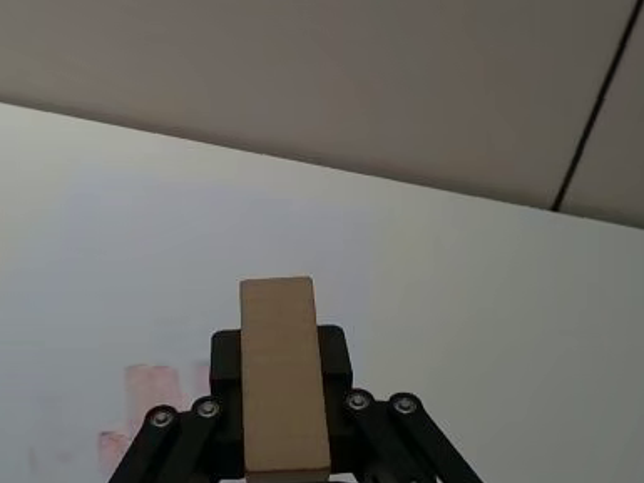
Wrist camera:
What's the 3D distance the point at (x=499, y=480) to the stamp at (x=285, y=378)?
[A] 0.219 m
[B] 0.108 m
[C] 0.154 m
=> [A] 0.219 m
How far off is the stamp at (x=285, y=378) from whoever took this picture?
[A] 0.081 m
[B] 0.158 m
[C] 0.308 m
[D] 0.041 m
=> [B] 0.158 m
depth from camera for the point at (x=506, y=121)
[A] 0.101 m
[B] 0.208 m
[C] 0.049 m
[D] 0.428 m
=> [D] 0.428 m
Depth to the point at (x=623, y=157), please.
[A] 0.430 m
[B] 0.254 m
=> [A] 0.430 m
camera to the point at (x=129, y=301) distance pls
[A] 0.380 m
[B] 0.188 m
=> [A] 0.380 m
